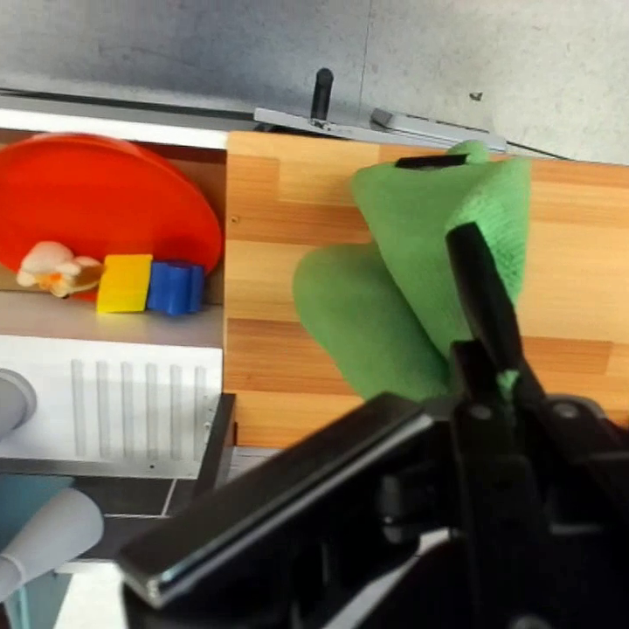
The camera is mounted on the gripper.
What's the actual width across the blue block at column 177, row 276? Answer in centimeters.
4.3
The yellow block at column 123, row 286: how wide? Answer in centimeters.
3.9
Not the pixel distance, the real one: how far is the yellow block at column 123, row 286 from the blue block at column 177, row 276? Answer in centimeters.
4.9
